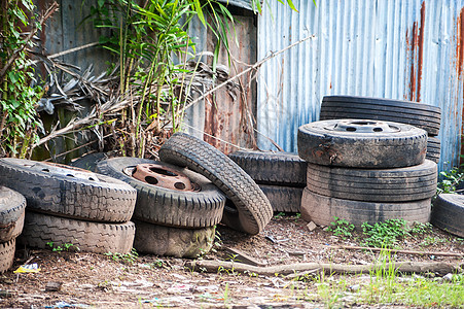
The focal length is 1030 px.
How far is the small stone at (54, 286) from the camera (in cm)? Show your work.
Endpoints: (45, 286), (61, 286)
Actual span ≈ 9.1 cm
Apparent span = 61 - 45 = 16 px
Distance from the camera = focal length * actual span / apparent span = 1030 * 9.1 / 16 = 585.8 cm
